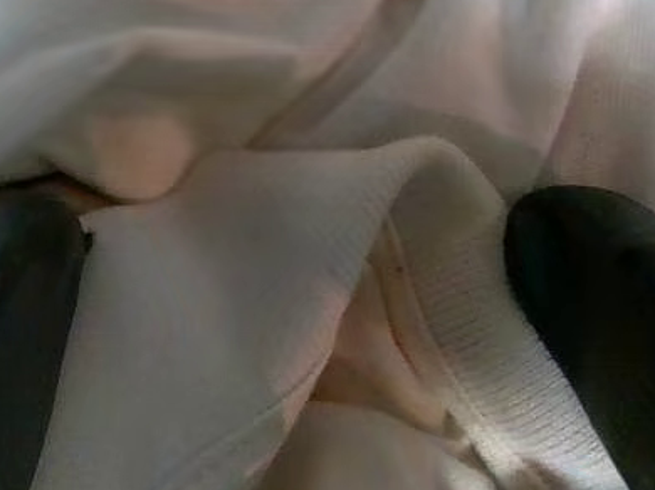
<question>How much distance separates the camera from the spot at pixel (96, 484) (centimeters)?</question>
<answer>Around 7.9 cm.</answer>
<question>Is it the spot at pixel (7, 375) or the spot at pixel (91, 260) that's closer to the camera?</question>
<answer>The spot at pixel (7, 375).</answer>
<question>Camera-to-spot at pixel (556, 331) range (centimeters)?</question>
<answer>Around 9.7 cm.</answer>
<question>What's the depth to the spot at pixel (452, 487) (centimeters)?</question>
<answer>Around 10.1 cm.</answer>
<question>20 cm: is the spot at pixel (605, 208) farther than that from the camera?</question>
<answer>No.</answer>
<question>Quick one: depth of the spot at pixel (143, 232) (centimeters)?</question>
<answer>Around 9.5 cm.</answer>
<question>Could you tell me how far apart the spot at pixel (7, 375) and the spot at pixel (96, 484) really are (centimeters)?</question>
<answer>Around 1.8 cm.</answer>
